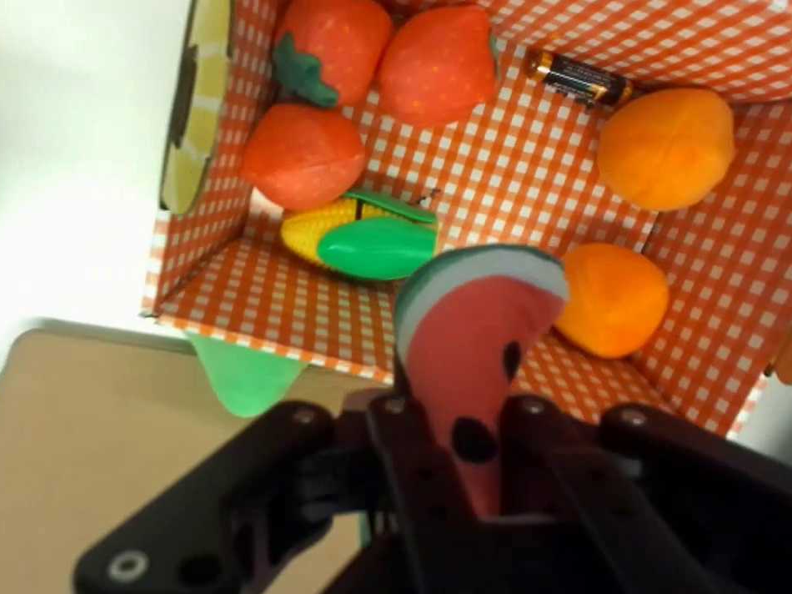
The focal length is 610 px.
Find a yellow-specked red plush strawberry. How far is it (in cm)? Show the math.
Location: (435, 72)
Edge pixels: (378, 72), (493, 62)
Size in the image = √((493 - 378)² + (72 - 62)²) = 115 px
True size ≈ 5.0 cm
Distance from the camera = focal length · true size / size in the image = 610 · 5.0 / 115 = 26.5 cm
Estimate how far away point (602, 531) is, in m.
0.085
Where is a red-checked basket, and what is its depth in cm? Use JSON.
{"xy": [739, 249], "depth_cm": 27.6}
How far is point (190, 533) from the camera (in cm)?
9.1
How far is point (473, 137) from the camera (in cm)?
31.5
